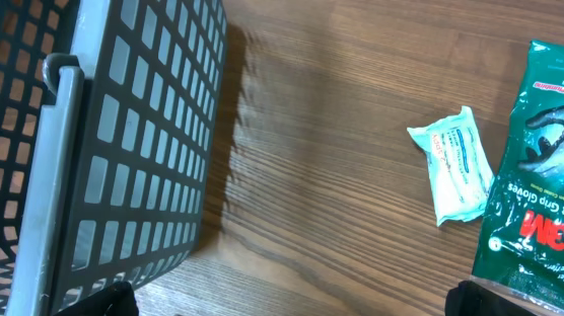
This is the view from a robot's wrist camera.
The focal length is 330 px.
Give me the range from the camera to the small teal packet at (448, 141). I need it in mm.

I'd estimate 362mm.

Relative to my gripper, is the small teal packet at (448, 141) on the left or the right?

Right, judging by the image.

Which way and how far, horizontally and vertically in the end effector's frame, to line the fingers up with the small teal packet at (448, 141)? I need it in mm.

Go 168mm right and 46mm down.

